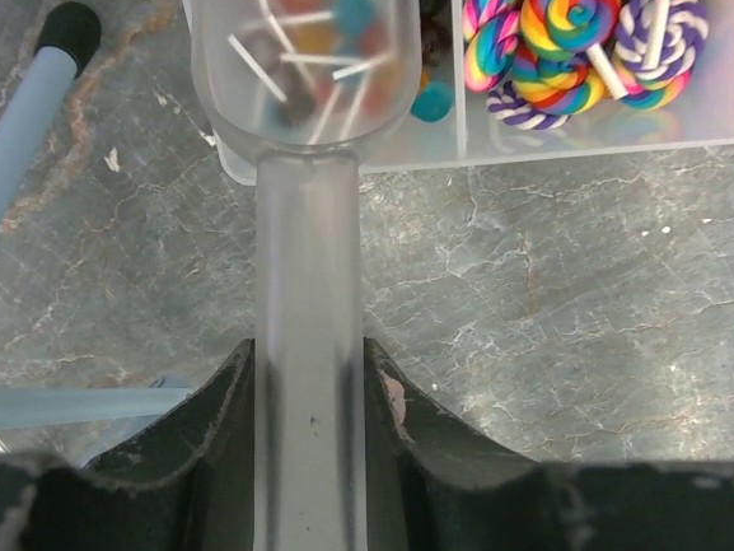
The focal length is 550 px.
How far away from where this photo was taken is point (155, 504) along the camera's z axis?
44mm

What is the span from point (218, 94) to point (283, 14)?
0.02 m

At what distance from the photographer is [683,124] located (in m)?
0.17

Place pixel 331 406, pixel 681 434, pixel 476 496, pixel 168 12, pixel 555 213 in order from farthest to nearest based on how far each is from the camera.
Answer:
pixel 681 434 → pixel 555 213 → pixel 168 12 → pixel 331 406 → pixel 476 496

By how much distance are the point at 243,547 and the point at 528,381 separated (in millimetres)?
200

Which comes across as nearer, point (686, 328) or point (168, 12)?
point (168, 12)

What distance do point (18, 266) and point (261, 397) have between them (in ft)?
0.72

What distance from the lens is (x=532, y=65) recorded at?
171mm

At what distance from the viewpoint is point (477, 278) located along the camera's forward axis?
243 mm

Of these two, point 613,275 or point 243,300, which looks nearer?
point 613,275

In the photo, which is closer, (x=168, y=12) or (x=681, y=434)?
(x=168, y=12)

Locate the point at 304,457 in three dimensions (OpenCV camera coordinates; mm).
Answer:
(-14, 40, 119)

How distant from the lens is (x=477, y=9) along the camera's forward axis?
0.533 feet

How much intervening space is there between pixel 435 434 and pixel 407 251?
159 mm

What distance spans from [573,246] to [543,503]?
211 millimetres

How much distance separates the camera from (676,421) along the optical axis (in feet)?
0.88

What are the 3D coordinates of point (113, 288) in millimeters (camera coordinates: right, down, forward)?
(-128, 6, 268)

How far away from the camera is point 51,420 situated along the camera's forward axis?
0.16 m

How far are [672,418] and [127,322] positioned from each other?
27.0cm

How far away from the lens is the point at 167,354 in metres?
0.29

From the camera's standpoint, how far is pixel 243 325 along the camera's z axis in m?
0.27

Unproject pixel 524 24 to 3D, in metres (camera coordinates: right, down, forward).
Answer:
(0.045, -0.072, 0.164)

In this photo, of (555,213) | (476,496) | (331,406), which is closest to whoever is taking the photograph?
(476,496)
